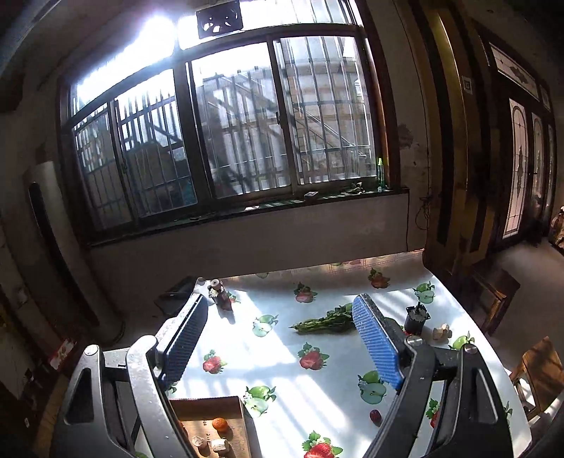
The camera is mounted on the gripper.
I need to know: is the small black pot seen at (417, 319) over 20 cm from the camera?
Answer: yes
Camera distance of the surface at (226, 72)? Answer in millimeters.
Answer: 1075 mm
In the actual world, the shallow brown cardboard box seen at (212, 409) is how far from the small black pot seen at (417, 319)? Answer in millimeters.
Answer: 551 mm
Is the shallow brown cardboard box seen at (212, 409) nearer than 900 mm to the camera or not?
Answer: yes
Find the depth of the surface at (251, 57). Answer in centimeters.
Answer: 102.2 cm
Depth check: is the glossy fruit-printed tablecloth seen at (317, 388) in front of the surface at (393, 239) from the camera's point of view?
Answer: yes
